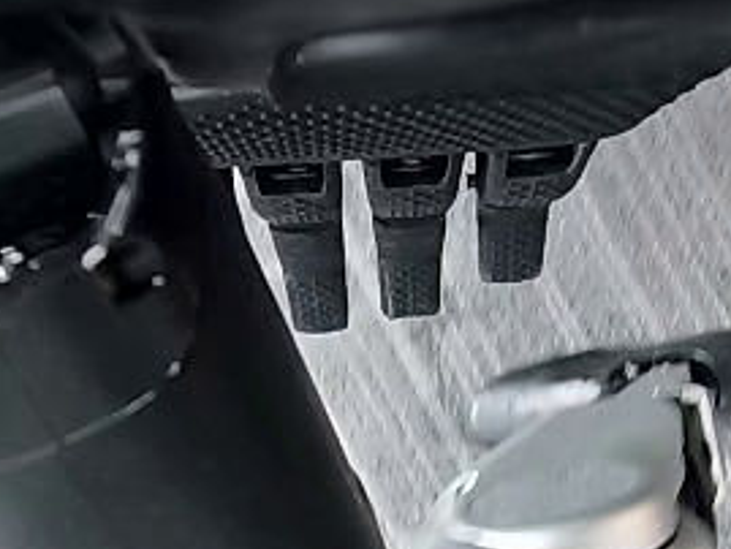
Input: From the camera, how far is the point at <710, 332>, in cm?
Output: Somewhere near 58.2 centimetres.
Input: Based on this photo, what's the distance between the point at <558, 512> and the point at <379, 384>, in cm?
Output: I get 37.0 centimetres.
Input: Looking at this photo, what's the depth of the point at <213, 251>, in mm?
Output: 65 millimetres or so.
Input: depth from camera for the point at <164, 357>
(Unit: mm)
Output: 62 millimetres or so.
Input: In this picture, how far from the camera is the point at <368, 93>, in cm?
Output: I'd say 6.7 centimetres.
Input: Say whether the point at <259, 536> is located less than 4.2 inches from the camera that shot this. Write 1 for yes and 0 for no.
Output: 1
